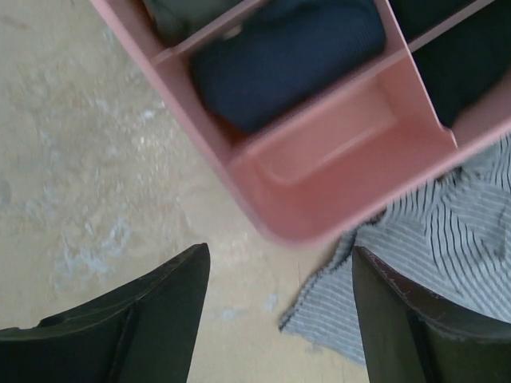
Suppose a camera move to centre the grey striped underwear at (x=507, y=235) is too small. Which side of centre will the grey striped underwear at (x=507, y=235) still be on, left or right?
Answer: right
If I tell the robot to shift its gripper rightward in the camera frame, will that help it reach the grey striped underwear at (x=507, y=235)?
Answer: yes
